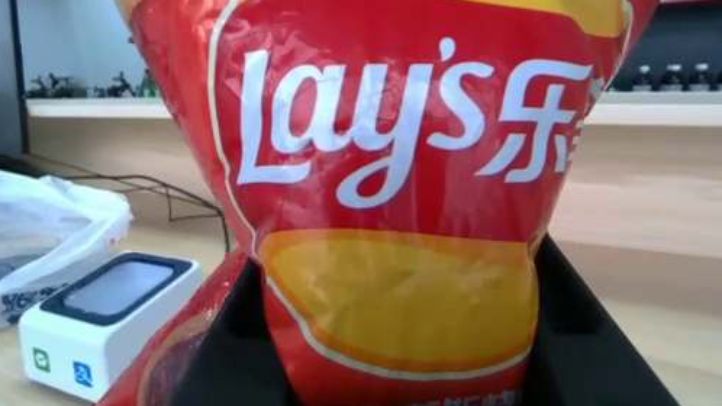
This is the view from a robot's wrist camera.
**does the camera sit more than 5.9 cm from the surface at (x=244, y=326)**
Yes.

**Not the pixel distance, the real one: how far is the surface at (x=287, y=287) from the surface at (x=289, y=266)?**
0.3 cm.

**What's the depth of the surface at (x=582, y=360) in this frame?**
7.4 cm.

**What's the 3D distance the surface at (x=576, y=235) to the surface at (x=244, y=326)?**
40.7 cm.

**What's the camera-distance offset of the surface at (x=64, y=173) beyond the surface at (x=287, y=287)?**
75.5 cm.

